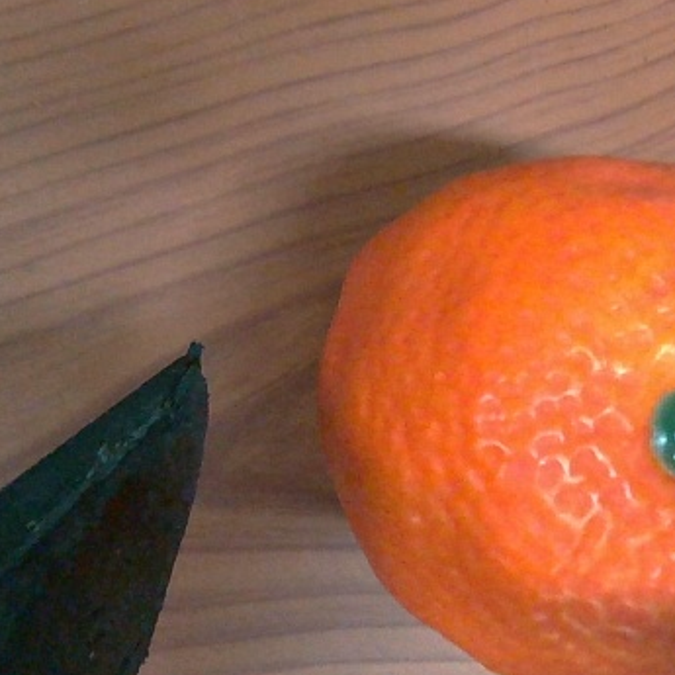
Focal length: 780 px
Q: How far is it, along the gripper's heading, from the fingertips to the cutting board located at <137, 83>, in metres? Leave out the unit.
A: 0.055
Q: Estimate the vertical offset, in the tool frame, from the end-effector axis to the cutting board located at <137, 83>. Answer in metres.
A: 0.023 up
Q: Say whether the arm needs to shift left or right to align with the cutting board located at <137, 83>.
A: left
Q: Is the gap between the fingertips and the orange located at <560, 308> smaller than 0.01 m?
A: no
